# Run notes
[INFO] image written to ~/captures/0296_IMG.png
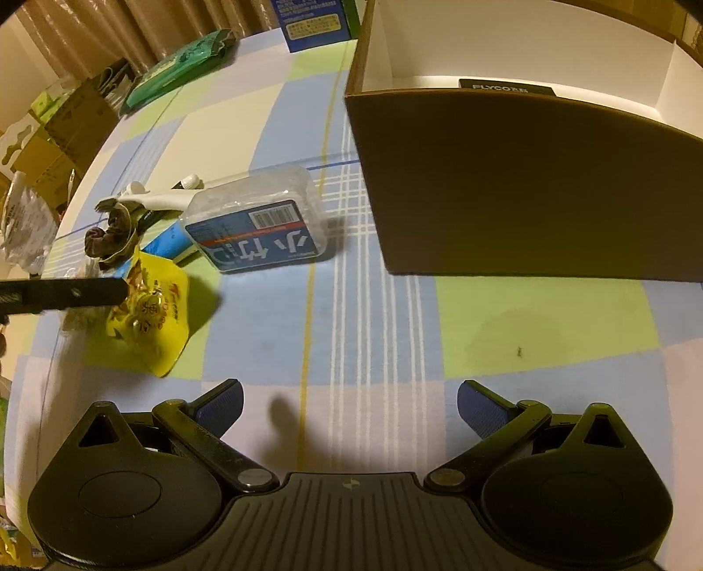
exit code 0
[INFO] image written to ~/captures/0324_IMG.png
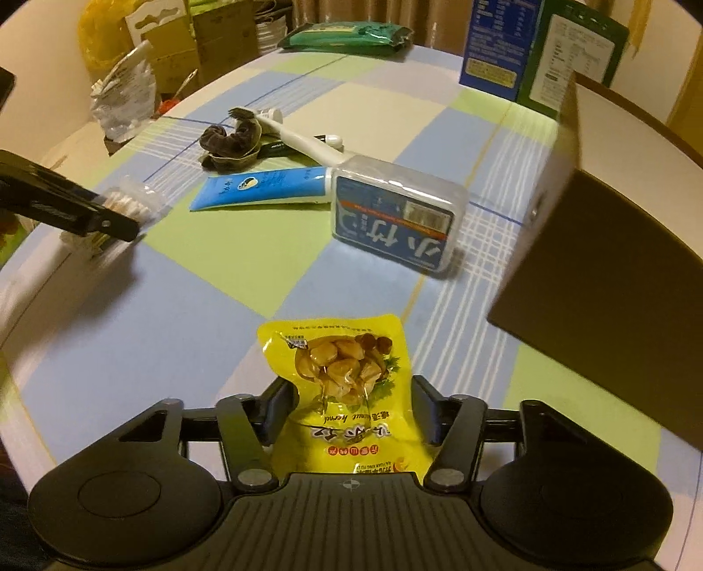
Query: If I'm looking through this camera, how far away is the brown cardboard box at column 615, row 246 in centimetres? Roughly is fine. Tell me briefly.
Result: Maybe 10 centimetres.
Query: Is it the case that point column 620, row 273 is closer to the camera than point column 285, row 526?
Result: no
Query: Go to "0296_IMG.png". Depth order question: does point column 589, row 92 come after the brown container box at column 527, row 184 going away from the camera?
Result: yes
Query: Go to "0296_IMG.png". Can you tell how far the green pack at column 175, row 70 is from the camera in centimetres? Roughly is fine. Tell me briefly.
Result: Its depth is about 38 centimetres.
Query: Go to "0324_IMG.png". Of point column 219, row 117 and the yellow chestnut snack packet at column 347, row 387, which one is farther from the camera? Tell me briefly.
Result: Point column 219, row 117 is farther.
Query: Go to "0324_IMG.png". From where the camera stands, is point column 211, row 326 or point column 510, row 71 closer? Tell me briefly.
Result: Point column 211, row 326 is closest.
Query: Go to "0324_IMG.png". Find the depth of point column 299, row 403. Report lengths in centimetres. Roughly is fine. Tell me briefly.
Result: The camera is 14 centimetres from point column 299, row 403.
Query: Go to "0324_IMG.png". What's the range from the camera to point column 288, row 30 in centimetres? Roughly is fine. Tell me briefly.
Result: 112 centimetres.
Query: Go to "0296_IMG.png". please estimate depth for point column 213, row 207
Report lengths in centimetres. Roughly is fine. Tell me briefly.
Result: Approximately 18 centimetres.
